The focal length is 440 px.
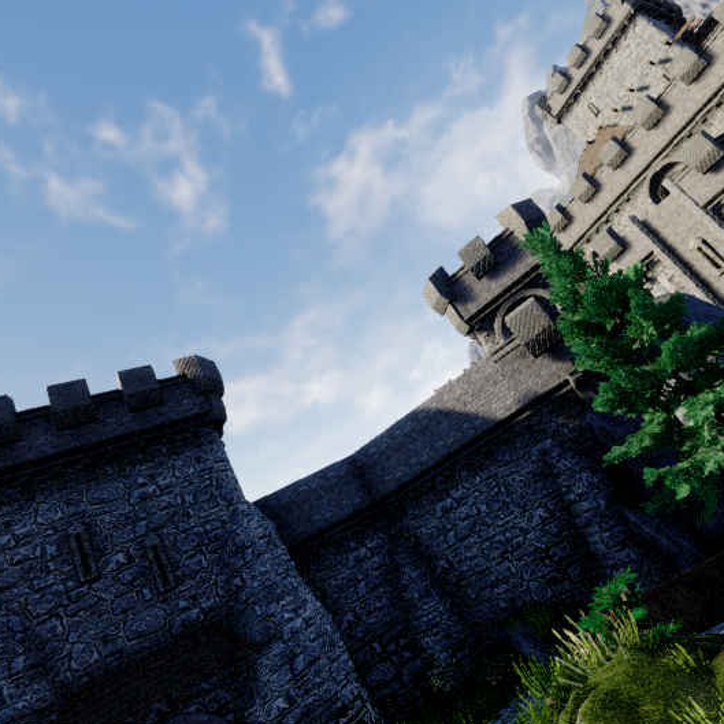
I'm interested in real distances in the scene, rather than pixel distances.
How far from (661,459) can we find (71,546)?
2027 cm

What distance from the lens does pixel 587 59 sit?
151 ft

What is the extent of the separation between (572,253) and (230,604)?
1652 cm

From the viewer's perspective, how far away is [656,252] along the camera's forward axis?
1170 inches

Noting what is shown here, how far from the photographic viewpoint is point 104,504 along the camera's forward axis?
625 inches

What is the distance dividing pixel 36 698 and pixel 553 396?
772 inches

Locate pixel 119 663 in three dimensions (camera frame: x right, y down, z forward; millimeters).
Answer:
(-7825, 9747, 13345)

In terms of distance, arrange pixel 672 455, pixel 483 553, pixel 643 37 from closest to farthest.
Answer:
1. pixel 672 455
2. pixel 483 553
3. pixel 643 37

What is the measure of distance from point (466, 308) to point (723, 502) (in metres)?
13.7

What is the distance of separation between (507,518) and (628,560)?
458 centimetres

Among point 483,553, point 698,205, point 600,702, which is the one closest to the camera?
point 600,702

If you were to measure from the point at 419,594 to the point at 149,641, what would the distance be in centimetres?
1055

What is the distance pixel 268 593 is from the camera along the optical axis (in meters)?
15.5

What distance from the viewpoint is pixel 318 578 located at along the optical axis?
62.1 ft

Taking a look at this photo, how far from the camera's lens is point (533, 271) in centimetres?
2206

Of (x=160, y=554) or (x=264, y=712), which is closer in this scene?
(x=264, y=712)

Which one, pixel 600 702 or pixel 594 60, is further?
pixel 594 60

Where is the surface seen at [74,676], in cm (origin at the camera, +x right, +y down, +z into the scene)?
(-893, 980, 1278)

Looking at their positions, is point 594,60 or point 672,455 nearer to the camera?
point 672,455

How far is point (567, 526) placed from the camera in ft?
54.5

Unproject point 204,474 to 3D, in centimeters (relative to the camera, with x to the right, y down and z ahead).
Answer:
(-655, 472, 1780)

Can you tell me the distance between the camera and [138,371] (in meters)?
18.4

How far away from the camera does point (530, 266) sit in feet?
72.4
